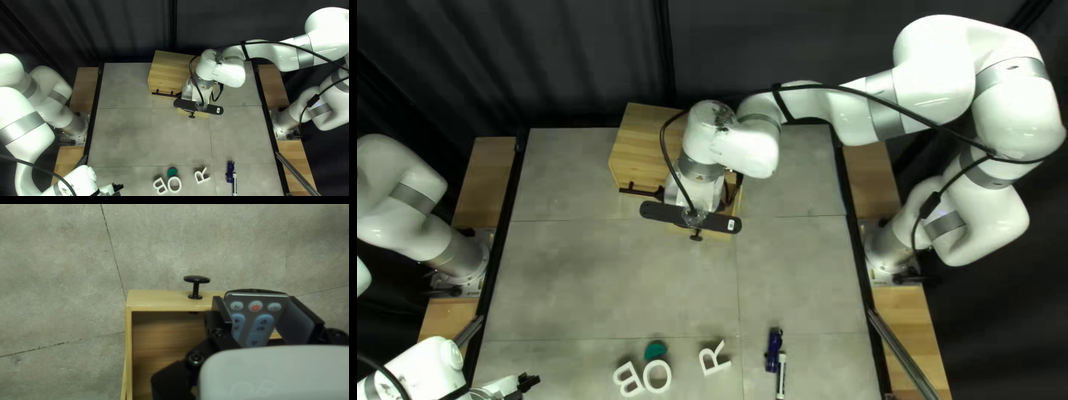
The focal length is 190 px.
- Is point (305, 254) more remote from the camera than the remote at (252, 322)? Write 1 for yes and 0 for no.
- 1
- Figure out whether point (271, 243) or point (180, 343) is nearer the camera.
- Point (180, 343) is closer to the camera.
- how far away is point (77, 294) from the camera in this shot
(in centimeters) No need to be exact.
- Point (77, 294) sits about 32 cm away.
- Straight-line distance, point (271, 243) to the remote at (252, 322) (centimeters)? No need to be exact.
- 24 cm or so.
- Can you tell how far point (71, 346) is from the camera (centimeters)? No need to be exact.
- Estimated at 35 cm.
